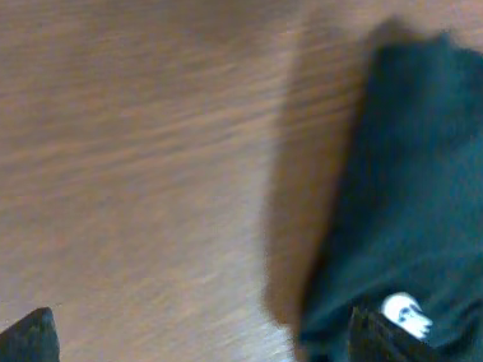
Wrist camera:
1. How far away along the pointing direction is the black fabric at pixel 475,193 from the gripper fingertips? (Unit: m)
0.122 metres
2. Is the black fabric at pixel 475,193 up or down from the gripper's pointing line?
down
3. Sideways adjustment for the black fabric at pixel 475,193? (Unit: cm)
14.3 centimetres right
